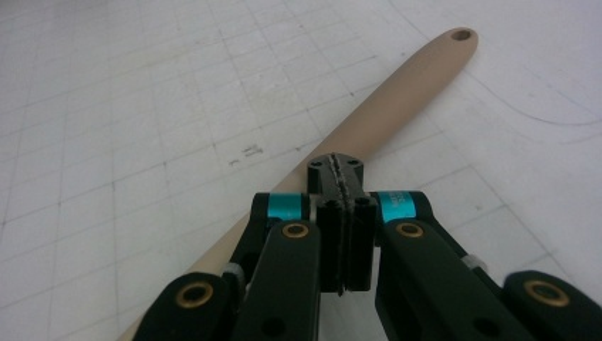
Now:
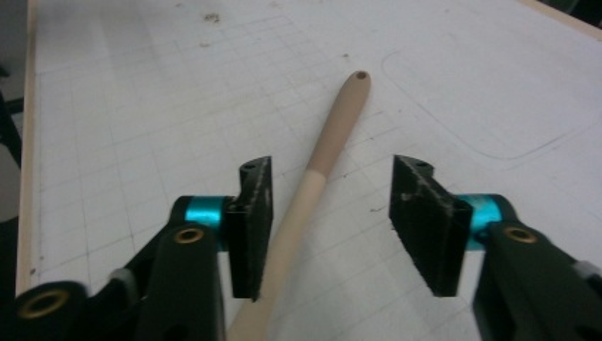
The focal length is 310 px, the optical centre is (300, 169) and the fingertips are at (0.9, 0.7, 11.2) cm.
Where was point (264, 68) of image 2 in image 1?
[230, 7]
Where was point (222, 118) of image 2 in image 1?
[159, 71]
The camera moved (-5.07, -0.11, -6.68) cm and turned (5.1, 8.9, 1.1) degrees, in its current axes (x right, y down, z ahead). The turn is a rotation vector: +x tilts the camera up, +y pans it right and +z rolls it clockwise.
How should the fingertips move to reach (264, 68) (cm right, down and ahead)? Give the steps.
Match in image 1: (230, 7)
Lens distortion: small
With the camera's turn undone = (230, 7) rotated by (-5.1, -8.9, -1.1) degrees = (178, 36)
Parallax in x = 178 − 264 = -86 px
Pixels from centre = 178 − 300 = -122 px
Depth = (focal length × move right − pixels from centre × move ahead) / parallax = (310 × (-5.07) − (-122) × (-6.68)) / (-86) = (-1571.7 − 814.96) / (-86) = -2386.66 / (-86) = 27.8 cm
Right of the camera = (x − centre x) × depth / focal length = (264 − 300) × 27.8 / 310 = -3.2 cm
Down from the camera = (y − centre y) × depth / focal length = (68 − 169) × 27.8 / 310 = -9.1 cm
Offset = (right, down, depth) − fingertips = (-3.2, -9.1, 27.8) − (0.9, 0.7, 11.2) = (-4.1, -9.8, 16.6) cm
Is that point where the fingertips would close? no
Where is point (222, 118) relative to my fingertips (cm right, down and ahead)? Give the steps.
Match in image 1: (159, 71)
Lens distortion: small
With the camera's turn undone = (159, 71) rotated by (-5.1, -8.9, -1.1) degrees = (99, 97)
Parallax in x = 99 − 222 = -123 px
Pixels from centre = 99 − 300 = -201 px
Depth = (focal length × move right − pixels from centre × move ahead) / parallax = (310 × (-5.07) − (-201) × (-6.68)) / (-123) = (-1571.7 − 1342.68) / (-123) = -2914.38 / (-123) = 23.7 cm
Right of the camera = (x − centre x) × depth / focal length = (222 − 300) × 23.7 / 310 = -6.0 cm
Down from the camera = (y − centre y) × depth / focal length = (118 − 169) × 23.7 / 310 = -3.9 cm
Offset = (right, down, depth) − fingertips = (-6.0, -3.9, 23.7) − (0.9, 0.7, 11.2) = (-6.9, -4.6, 12.5) cm
Is that point where the fingertips would close? no
